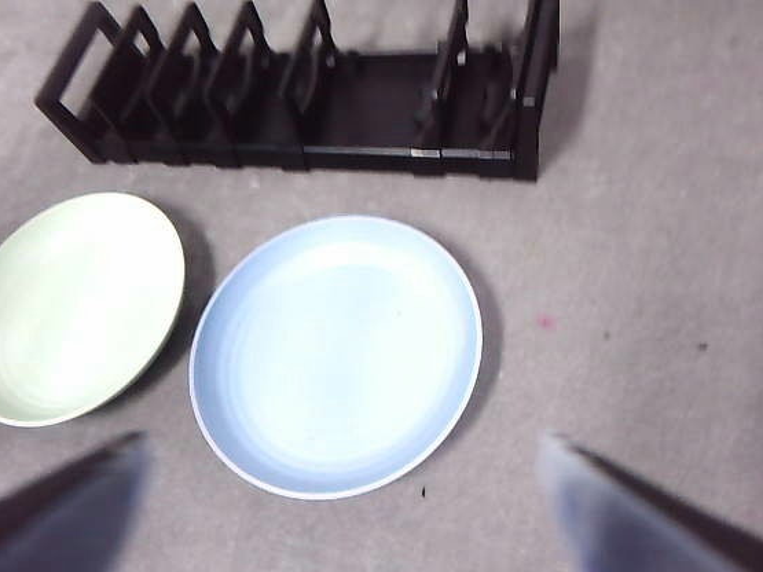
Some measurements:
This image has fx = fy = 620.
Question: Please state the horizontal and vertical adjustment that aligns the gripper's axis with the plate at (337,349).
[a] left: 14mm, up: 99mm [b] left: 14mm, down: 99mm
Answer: b

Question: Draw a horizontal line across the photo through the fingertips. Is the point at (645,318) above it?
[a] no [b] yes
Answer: b

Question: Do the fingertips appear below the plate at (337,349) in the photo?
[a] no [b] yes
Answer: b

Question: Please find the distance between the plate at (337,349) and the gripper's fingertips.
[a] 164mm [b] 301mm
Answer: b

